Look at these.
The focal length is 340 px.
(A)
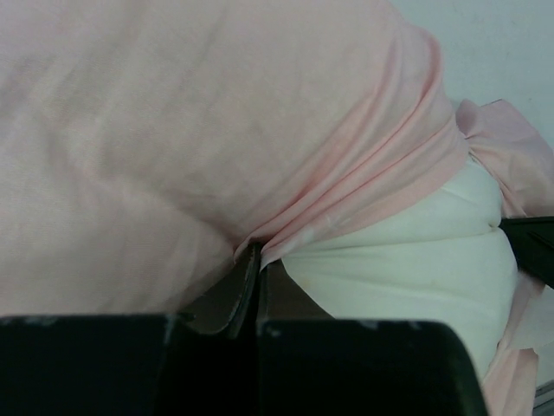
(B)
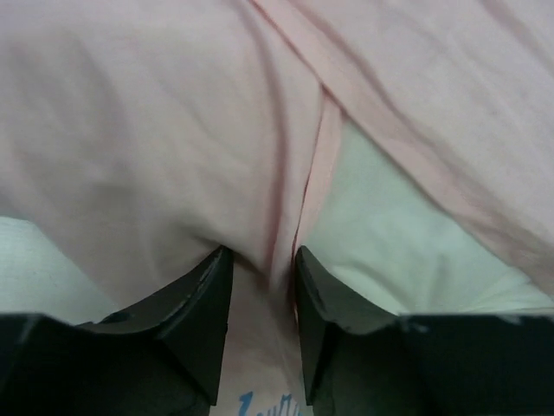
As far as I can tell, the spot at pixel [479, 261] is 16.4 centimeters from the camera.
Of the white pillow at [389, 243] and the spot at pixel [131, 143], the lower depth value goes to the spot at pixel [131, 143].
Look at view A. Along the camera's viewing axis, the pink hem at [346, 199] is 17.6 centimeters out.
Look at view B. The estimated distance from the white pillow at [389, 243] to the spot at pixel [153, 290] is 10.4 centimeters.
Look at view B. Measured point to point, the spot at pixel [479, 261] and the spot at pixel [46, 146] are 19.3 centimeters apart.
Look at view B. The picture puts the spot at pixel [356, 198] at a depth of 14.7 centimeters.
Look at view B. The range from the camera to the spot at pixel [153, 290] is 14.3 centimeters.
